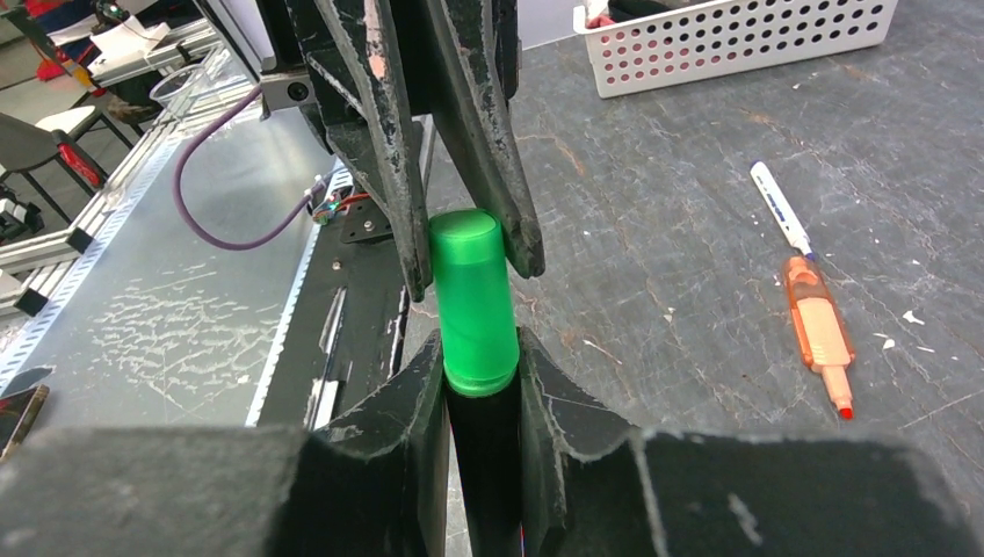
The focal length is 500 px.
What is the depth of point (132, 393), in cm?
47.2
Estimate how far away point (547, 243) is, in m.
0.440
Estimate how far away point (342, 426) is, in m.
0.079
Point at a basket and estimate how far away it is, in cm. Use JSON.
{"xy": [722, 37], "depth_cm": 48.1}
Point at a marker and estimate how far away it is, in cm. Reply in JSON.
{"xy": [790, 225], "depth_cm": 36.7}
